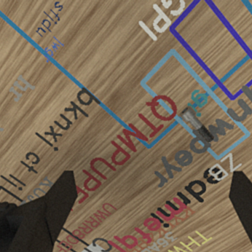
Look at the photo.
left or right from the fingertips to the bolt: right
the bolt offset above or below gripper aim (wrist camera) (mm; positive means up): 13
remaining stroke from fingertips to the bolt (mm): 69
